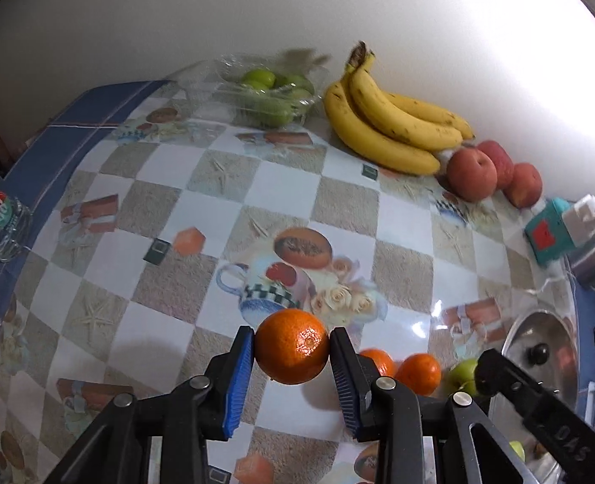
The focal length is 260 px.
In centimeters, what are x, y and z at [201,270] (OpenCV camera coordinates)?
(-8.2, 2.4, 21.2)

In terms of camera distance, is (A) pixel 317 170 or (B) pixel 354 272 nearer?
(B) pixel 354 272

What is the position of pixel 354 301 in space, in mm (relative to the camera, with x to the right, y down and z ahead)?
(48, 50, 215)

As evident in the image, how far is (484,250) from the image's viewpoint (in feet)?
0.86

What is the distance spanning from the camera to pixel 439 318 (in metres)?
0.21

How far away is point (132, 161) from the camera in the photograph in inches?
10.19

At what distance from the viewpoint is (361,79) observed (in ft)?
0.88

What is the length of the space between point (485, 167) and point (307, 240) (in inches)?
9.98

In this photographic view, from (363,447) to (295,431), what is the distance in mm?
57

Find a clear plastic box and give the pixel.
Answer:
[272,92]

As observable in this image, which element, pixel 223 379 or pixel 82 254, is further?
pixel 82 254

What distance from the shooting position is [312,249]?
234 mm

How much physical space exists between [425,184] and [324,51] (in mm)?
251

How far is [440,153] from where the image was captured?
347 millimetres

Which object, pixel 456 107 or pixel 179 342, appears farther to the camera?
pixel 456 107

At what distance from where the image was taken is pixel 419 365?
0.535 feet

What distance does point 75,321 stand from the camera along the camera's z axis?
16.8cm

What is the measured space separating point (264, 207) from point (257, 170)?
1.94 inches
